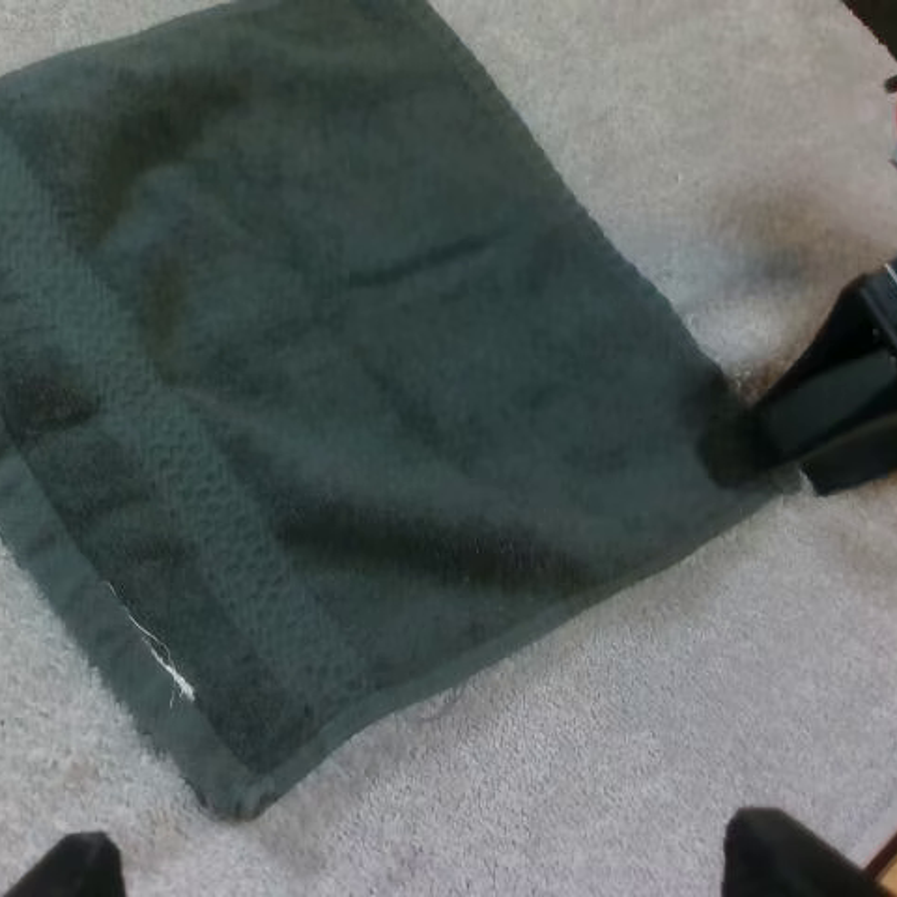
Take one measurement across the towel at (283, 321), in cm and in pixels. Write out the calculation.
Real size ≈ 27.7 cm
Endpoints: (116, 40), (487, 665)
Size in pixels = √((487 − 116)² + (665 − 40)²) = 727 px
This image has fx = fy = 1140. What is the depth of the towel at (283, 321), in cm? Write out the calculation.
Distance = focal length × real size ÷ size in pixels = 1140 × 27.7 ÷ 727 = 43.4 cm
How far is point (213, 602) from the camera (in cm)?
35.7
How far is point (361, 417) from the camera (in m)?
0.403
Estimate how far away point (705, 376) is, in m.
0.464
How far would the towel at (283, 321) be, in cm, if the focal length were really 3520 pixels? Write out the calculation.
Distance = focal length × real size ÷ size in pixels = 3520 × 27.7 ÷ 727 = 134.1 cm
